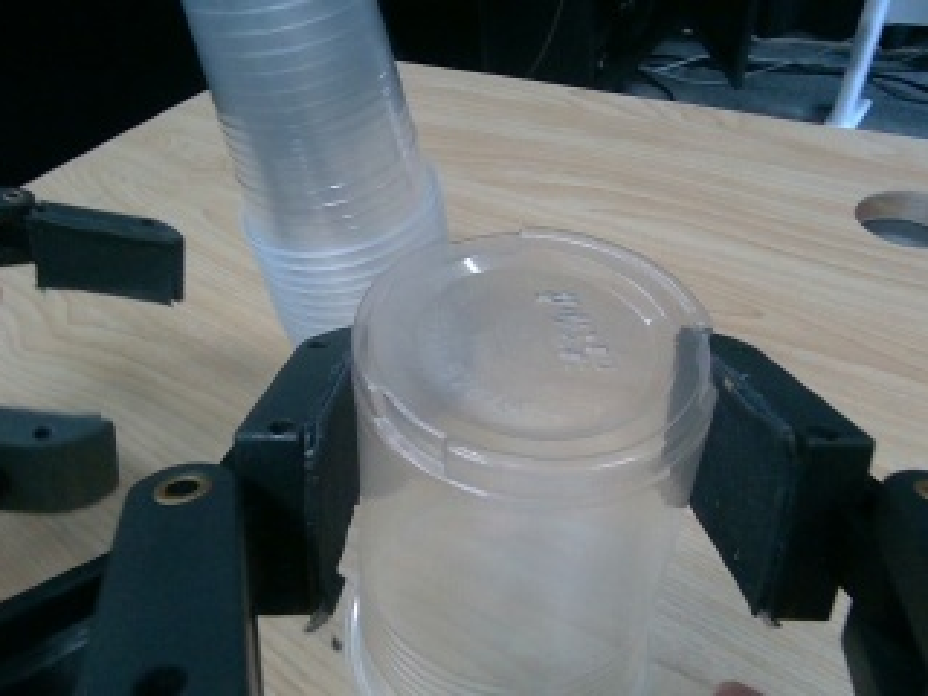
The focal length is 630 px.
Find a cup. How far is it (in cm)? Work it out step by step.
Location: (532, 337)
Edge pixels: (360, 460), (694, 467)
Apparent span = sqrt((694 - 360)**2 + (467 - 460)**2) = 334 px
True span ~ 4.6 cm
Depth = focal length * true span / apparent span = 630 * 4.6 / 334 = 8.7 cm
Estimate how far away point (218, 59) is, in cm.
17.2
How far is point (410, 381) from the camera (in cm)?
8.6
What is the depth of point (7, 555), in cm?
23.9
